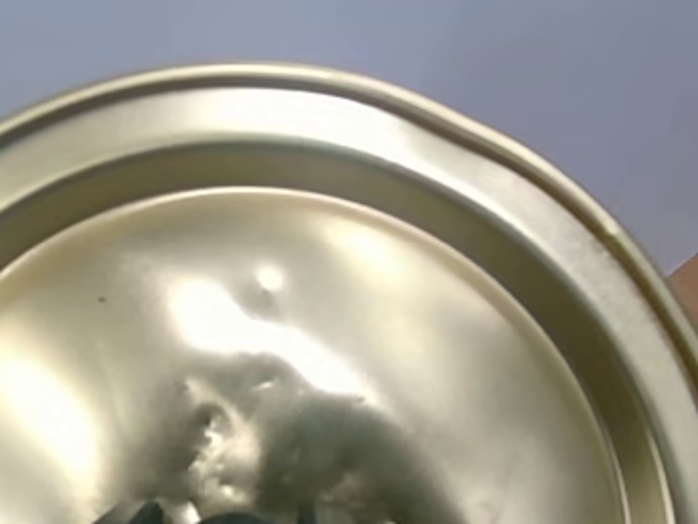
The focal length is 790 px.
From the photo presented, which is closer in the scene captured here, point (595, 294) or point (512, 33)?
point (595, 294)

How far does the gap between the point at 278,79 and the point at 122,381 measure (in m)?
0.061

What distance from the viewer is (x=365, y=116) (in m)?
0.141

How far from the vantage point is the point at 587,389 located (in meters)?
0.144

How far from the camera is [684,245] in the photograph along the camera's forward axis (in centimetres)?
63.3

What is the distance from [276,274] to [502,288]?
42 mm

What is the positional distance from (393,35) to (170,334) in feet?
0.926

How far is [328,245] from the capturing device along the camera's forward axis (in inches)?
5.75

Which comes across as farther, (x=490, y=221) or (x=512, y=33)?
(x=512, y=33)

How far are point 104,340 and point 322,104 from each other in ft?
0.190

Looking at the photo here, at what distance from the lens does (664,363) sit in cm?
13.7

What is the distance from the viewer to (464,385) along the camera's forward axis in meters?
0.144

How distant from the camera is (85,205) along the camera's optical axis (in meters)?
0.143

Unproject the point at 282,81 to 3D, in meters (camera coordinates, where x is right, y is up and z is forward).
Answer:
(-0.012, 0.031, 0.141)

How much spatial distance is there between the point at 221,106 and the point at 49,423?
0.213 feet

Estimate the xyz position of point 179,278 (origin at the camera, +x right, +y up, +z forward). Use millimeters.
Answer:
(-31, -3, 144)

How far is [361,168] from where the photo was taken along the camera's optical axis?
0.466 feet

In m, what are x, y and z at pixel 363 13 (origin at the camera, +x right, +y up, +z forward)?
(0.006, 0.114, 0.376)

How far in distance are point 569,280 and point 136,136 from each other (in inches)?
3.14

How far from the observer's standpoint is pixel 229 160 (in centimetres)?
14.3
